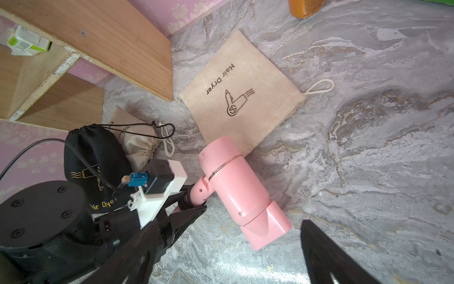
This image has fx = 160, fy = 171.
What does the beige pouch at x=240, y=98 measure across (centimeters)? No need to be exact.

21 cm

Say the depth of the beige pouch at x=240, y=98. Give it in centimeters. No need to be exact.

35 cm

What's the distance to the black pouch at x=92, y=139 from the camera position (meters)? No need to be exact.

0.36 m

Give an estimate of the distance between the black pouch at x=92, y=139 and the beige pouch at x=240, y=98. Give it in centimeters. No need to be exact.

35 cm

